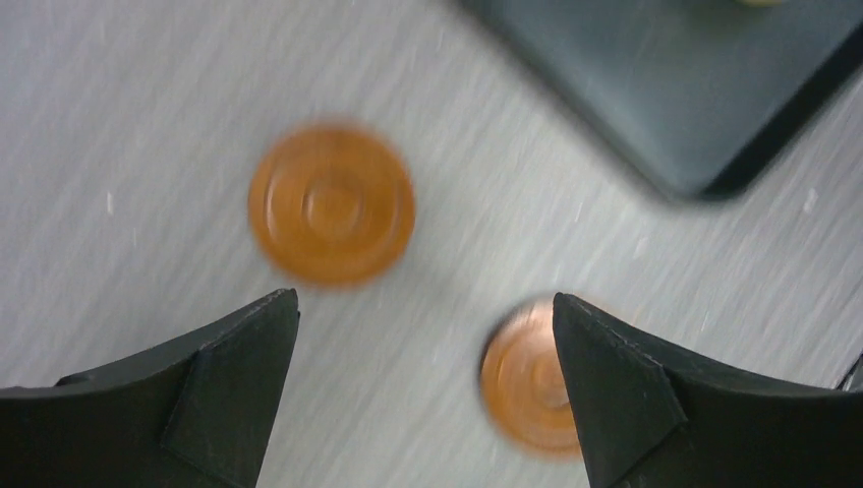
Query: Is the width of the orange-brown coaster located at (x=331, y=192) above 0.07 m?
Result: yep
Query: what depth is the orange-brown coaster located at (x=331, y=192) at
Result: Somewhere near 29.1 cm.
